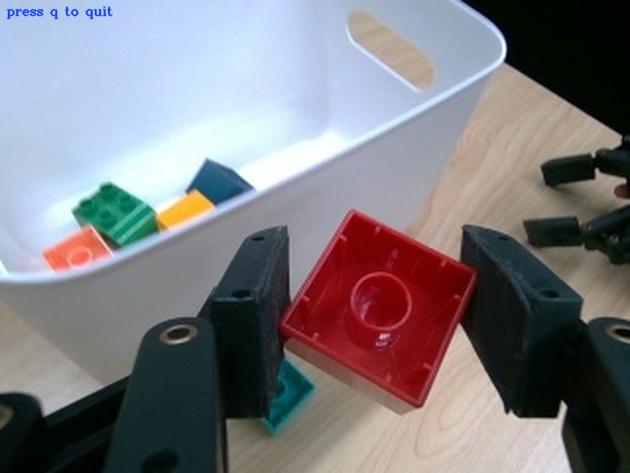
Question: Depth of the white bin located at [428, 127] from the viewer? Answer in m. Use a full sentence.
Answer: The white bin located at [428, 127] lies at roughly 0.194 m from the camera.

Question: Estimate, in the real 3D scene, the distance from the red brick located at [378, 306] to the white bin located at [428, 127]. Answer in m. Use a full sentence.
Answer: Measured point to point, the red brick located at [378, 306] and the white bin located at [428, 127] are 0.122 m apart.

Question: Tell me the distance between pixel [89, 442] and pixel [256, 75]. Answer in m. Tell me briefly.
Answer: Straight-line distance, pixel [89, 442] to pixel [256, 75]: 0.319 m.

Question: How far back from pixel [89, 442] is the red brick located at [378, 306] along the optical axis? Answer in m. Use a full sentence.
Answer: The difference in camera distance, the red brick located at [378, 306] minus pixel [89, 442], is 0.035 m.

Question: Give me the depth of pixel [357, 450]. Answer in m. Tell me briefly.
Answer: The photo places pixel [357, 450] at a depth of 0.235 m.

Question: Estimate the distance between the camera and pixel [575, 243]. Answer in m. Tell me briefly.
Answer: The photo places pixel [575, 243] at a depth of 0.302 m.

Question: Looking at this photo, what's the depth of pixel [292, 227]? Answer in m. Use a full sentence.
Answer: Relative to the camera, pixel [292, 227] sits at a depth of 0.177 m.

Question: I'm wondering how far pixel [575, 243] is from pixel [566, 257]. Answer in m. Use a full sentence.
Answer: A string stretched from pixel [566, 257] to pixel [575, 243] would measure 0.033 m.

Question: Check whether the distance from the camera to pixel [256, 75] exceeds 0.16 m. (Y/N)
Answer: Y

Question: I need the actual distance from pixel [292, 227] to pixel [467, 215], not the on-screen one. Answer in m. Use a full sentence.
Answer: The vector from pixel [292, 227] to pixel [467, 215] has a length of 0.216 m.

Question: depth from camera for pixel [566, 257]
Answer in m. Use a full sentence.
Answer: From where the picture was taken, pixel [566, 257] is about 0.332 m away.

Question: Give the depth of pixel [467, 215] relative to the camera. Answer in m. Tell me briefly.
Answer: Pixel [467, 215] has a depth from the camera of 0.346 m.

